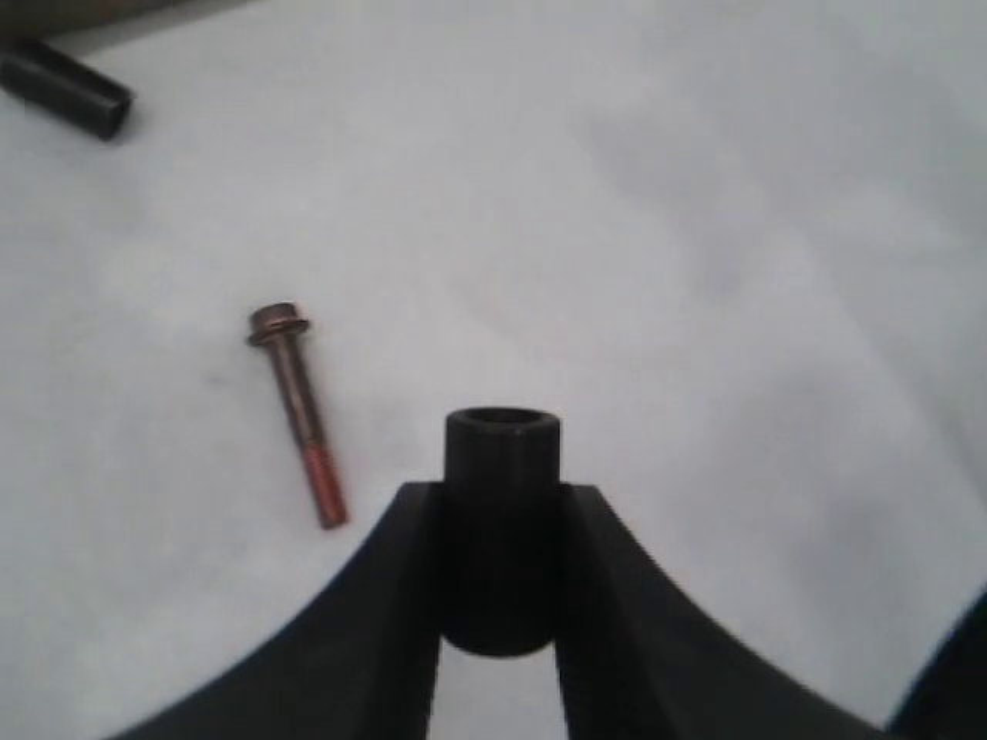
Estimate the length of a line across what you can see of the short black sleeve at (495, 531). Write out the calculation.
Physical size ≈ 1.7 cm
Edge pixels: (441, 531), (562, 531)
Size in the image = 562 − 441 = 121 px
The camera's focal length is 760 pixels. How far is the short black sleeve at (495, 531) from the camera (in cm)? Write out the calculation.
Distance from the camera = focal length × physical size / size in the image = 760 × 1.7 / 121 = 10.7 cm
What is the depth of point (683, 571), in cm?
27.8
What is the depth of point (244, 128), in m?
0.256
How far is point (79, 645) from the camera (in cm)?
20.0
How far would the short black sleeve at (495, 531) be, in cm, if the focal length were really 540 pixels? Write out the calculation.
Distance from the camera = focal length × physical size / size in the image = 540 × 1.7 / 121 = 7.6 cm
